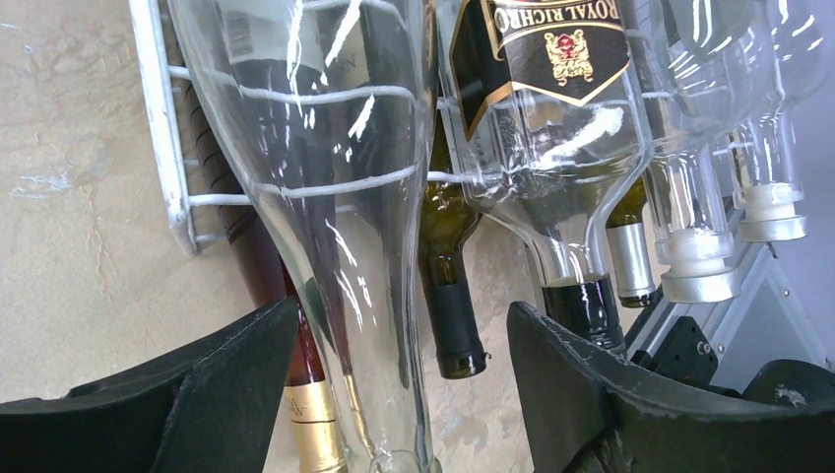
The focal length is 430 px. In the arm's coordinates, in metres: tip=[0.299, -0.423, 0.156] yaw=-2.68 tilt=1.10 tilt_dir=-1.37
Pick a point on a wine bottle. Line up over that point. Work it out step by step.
Wine bottle: pixel (308, 396)
Where the gripper would land: (401, 308)
Gap right in the image ≈ -0.011 m
Gap up in the image ≈ -0.043 m
Image right, in the arm's axes = (cos(yaw), sin(yaw)) = (cos(-2.68), sin(-2.68)) = (-0.895, -0.445)
Image up, in the arm's axes = (-sin(yaw), cos(yaw)) = (0.445, -0.895)
Move = gap right × image right + gap up × image up = -0.011 × (-0.895, -0.445) + (-0.043) × (0.445, -0.895) = (-0.009, 0.043) m
Goal = tip + move = (0.299, -0.423) + (-0.009, 0.043) = (0.290, -0.380) m
Length of the move = √((-0.009)² + 0.043²) = 0.044 m
Already lined up (within 0.02 m)? 0.044 ≥ 0.02, so no
